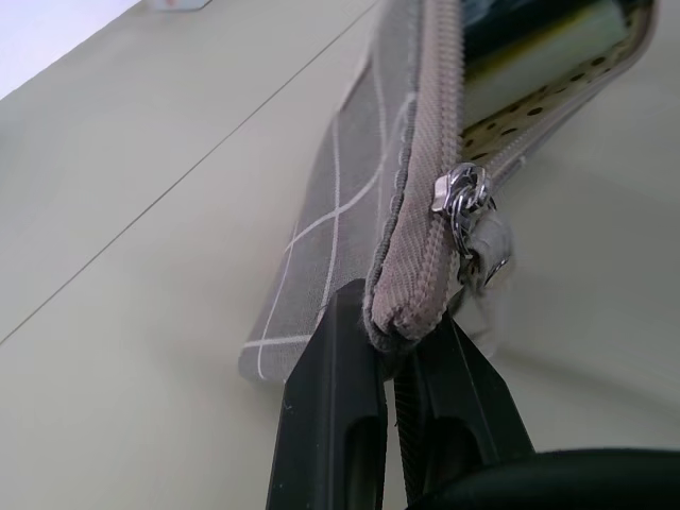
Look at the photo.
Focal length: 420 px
depth of the grid pouch seen at (350,211)
Give it in mm. Answer: 149 mm
Estimate the camera's range to the highlighter seen at (542,48). Give it in mm. Answer: 136 mm
I need to know: is point (532,63) over 260 mm from the camera? Answer: no
Determine the distance from the grid pouch seen at (350,211) to the highlighter seen at (542,48). Give it in mm. Answer: 83 mm
